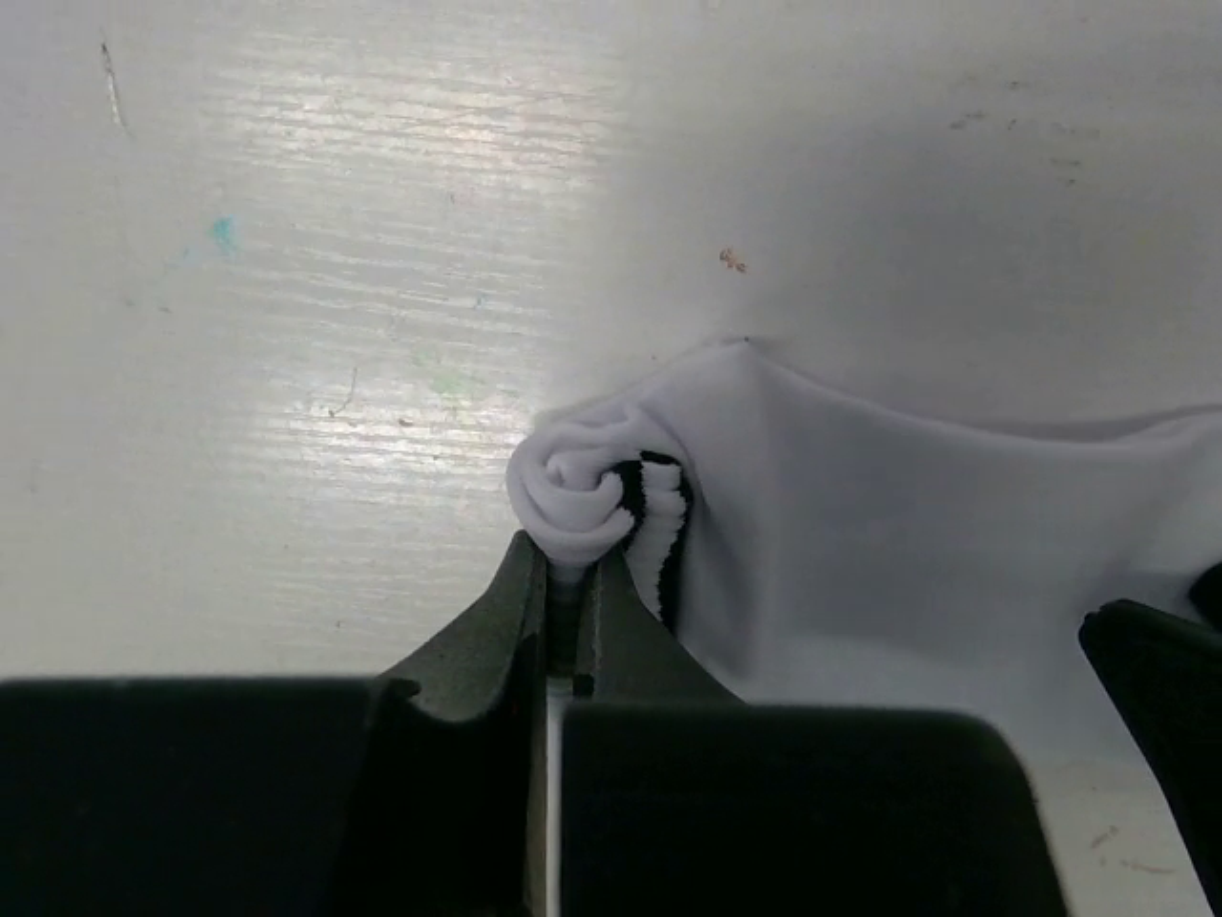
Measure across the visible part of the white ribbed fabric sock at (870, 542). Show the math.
Physical size ≈ 14.6 cm
Edges: (511, 492), (1186, 587)
Size in pixels = √((1186 - 511)² + (587 - 492)²) = 682 px
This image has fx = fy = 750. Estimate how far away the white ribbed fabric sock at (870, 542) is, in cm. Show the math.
Distance = focal length × physical size / size in pixels = 750 × 14.6 / 682 = 16.1 cm
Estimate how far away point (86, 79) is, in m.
0.144
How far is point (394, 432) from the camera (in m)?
0.165
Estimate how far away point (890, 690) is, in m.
0.177
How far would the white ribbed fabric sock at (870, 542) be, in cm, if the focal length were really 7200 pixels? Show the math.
Distance = focal length × physical size / size in pixels = 7200 × 14.6 / 682 = 154.1 cm
